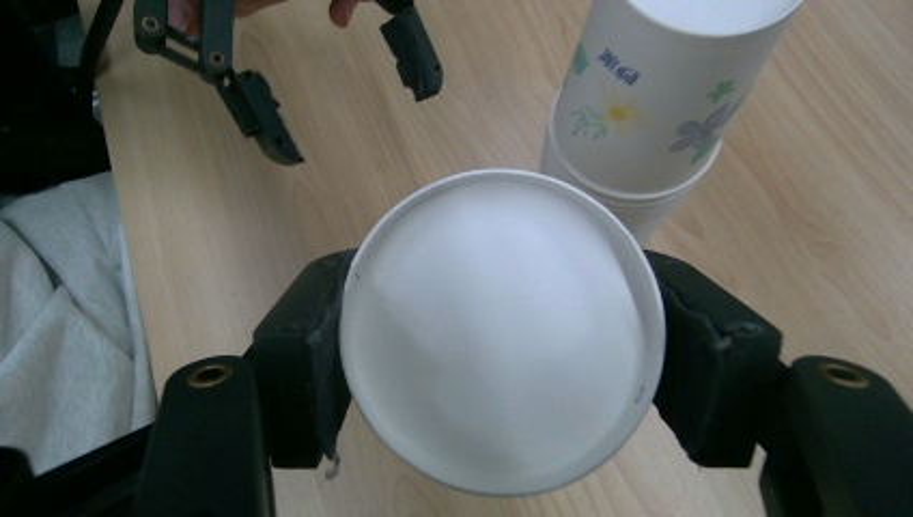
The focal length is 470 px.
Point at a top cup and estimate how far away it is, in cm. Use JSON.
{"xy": [670, 57], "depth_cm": 13.5}
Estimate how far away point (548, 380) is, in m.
0.08
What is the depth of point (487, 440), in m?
0.08
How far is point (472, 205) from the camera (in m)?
0.08
